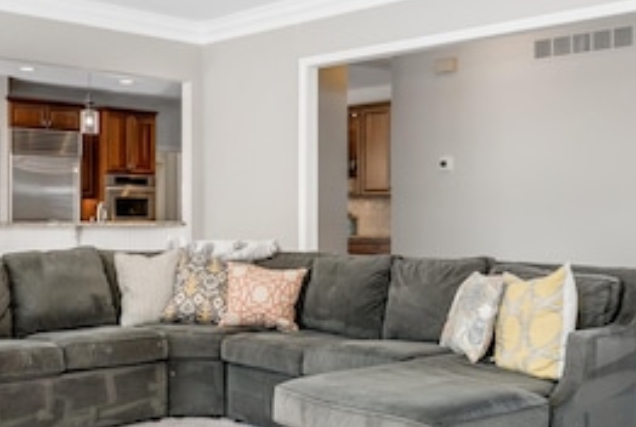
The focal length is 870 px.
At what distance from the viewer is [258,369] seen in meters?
4.50

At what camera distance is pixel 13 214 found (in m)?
8.84

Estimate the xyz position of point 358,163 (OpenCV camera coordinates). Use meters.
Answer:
(0.42, -0.53, 9.15)

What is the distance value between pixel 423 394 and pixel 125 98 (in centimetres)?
788

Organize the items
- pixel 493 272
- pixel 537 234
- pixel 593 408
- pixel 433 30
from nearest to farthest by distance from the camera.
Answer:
pixel 593 408
pixel 493 272
pixel 433 30
pixel 537 234

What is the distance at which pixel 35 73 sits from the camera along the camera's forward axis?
8244mm

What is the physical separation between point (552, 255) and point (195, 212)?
2706mm

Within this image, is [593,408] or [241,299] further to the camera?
[241,299]

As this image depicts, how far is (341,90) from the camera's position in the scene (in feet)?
23.4

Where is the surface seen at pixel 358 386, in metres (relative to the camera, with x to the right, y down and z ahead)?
(0.15, 0.64, 3.20)

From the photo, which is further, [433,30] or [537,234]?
[537,234]

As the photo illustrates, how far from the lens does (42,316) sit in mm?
4799

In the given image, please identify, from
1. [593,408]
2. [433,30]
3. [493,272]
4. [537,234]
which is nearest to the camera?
[593,408]

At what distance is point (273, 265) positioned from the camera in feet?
17.3

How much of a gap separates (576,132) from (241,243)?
2.42 m

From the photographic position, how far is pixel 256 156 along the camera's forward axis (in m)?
6.40

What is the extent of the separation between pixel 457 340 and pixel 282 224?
2518 mm

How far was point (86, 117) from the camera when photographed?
301 inches

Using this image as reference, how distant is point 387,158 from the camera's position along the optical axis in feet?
29.1

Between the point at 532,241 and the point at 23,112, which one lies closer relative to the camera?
the point at 532,241

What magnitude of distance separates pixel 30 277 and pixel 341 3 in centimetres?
265

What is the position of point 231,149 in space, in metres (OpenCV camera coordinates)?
(-0.66, -0.49, 6.58)

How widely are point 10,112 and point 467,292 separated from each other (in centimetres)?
632
